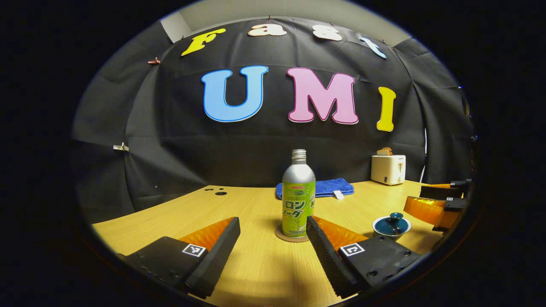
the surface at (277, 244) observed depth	8.8 inches.
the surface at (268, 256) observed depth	7.3 inches.
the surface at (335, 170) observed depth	25.7 inches.
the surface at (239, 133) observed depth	23.6 inches.
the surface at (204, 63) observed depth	19.8 inches.
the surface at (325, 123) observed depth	23.0 inches.
